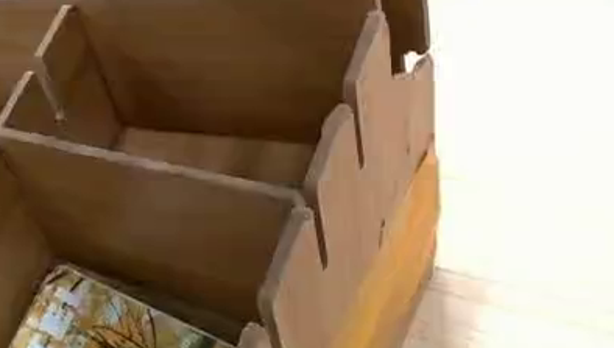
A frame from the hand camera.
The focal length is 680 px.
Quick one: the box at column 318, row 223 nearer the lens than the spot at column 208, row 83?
yes
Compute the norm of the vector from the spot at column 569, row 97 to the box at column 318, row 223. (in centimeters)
22
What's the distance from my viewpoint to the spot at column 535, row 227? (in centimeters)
27
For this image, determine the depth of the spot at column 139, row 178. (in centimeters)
16
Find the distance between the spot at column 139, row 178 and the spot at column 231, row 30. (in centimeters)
5
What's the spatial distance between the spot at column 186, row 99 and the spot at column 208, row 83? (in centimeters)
1
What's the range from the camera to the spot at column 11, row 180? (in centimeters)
19
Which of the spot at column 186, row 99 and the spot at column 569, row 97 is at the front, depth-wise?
spot at column 186, row 99
